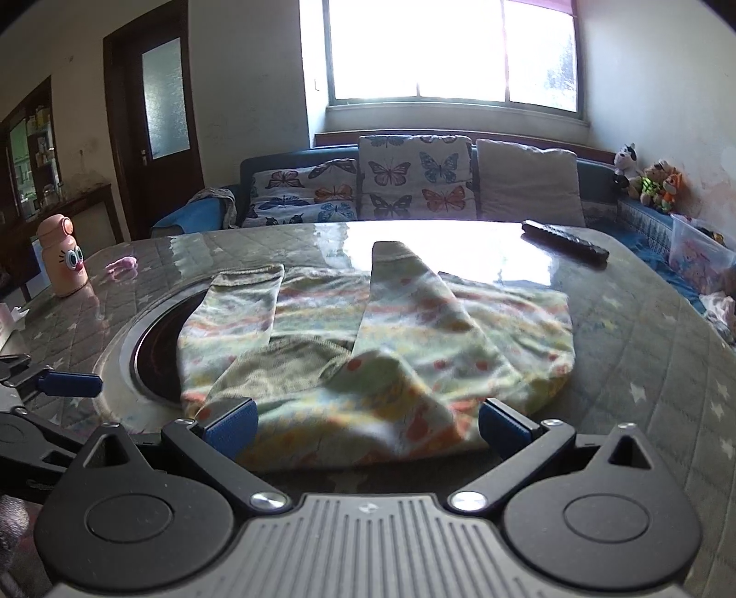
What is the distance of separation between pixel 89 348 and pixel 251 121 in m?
1.920

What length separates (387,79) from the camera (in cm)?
212.4

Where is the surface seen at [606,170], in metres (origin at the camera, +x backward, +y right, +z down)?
(-1.480, 1.371, -0.856)

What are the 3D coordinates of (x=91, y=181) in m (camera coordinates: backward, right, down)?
(-1.931, -2.271, -1.130)

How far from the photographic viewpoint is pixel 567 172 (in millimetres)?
1475

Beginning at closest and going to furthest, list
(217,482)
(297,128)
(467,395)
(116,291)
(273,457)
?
(217,482) → (273,457) → (467,395) → (116,291) → (297,128)

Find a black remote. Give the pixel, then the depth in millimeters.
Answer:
(566,246), 469 millimeters

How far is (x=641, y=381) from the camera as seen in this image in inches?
8.79

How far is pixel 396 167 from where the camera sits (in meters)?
1.607

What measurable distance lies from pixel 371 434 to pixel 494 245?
39.7 cm

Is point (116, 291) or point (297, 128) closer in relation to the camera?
point (116, 291)

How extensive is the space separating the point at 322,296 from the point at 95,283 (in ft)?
1.508

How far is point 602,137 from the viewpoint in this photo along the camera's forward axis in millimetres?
1786

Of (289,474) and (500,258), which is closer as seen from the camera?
(289,474)

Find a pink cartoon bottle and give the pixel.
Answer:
(62, 255)

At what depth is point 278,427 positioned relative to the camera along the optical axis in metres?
0.185

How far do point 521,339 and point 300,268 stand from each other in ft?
0.910

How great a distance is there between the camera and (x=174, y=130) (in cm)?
204.4

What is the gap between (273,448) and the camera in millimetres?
180
